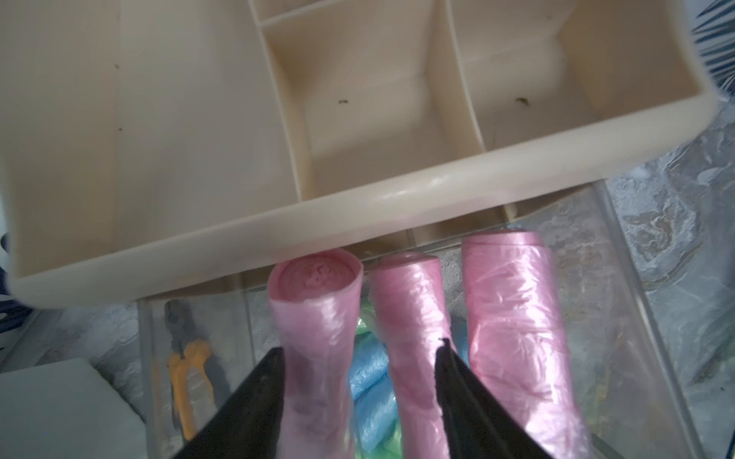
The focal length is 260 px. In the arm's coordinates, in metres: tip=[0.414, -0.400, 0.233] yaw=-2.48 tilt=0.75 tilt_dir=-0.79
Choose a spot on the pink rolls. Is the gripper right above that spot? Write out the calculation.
Pink rolls: at (313, 338)
Spot straight below the gripper: (382, 316)
Offset right in the image ≈ -0.015 m
Offset up in the image ≈ 0.009 m (measured in the arm's xy plane; from this camera angle, the point appears below the landing spot)
Image right, in the arm's axes = (cos(yaw), sin(yaw)) = (cos(-2.48), sin(-2.48)) = (-0.789, -0.614)
Image up, in the arm's axes = (-sin(yaw), cos(yaw)) = (0.614, -0.789)
Move = offset right × image right + offset up × image up = -0.015 × (-0.789, -0.614) + 0.009 × (0.614, -0.789) = (0.017, 0.002) m
Goal = tip + move = (0.414, -0.400) + (0.017, 0.002) = (0.431, -0.398) m
Distance to move = √(0.017² + 0.002²) = 0.017 m
Lined up (within 0.02 m)? 0.017 < 0.02, so yes
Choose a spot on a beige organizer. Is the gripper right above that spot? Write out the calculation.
Beige organizer: at (159, 139)
Spot straight below the gripper: (382, 316)
Offset right in the image ≈ -0.083 m
Offset up in the image ≈ 0.081 m
Image right, in the arm's axes = (cos(yaw), sin(yaw)) = (cos(-2.48), sin(-2.48)) = (-0.789, -0.614)
Image up, in the arm's axes = (-sin(yaw), cos(yaw)) = (0.614, -0.789)
Move = offset right × image right + offset up × image up = -0.083 × (-0.789, -0.614) + 0.081 × (0.614, -0.789) = (0.115, -0.013) m
Goal = tip + move = (0.414, -0.400) + (0.115, -0.013) = (0.529, -0.413) m
Distance to move = √(0.115² + (-0.013)²) = 0.116 m
Lined up (within 0.02 m)? 0.116 ≥ 0.02, so no
